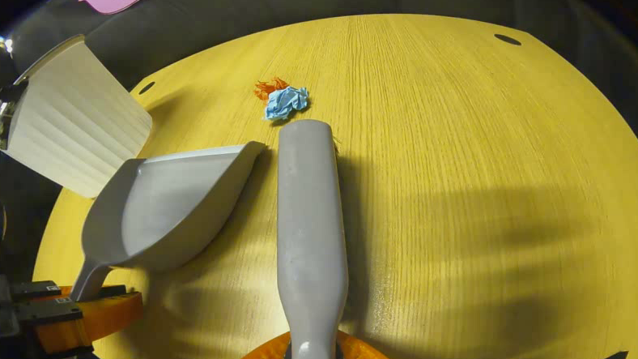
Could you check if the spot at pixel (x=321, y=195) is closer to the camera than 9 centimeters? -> nope
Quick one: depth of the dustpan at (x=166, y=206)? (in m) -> 0.224 meters
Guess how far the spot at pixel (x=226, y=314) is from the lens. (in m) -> 0.153 meters
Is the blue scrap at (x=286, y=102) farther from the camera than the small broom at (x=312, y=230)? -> yep
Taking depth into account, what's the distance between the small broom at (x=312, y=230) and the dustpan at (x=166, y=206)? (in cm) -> 18.0 centimeters
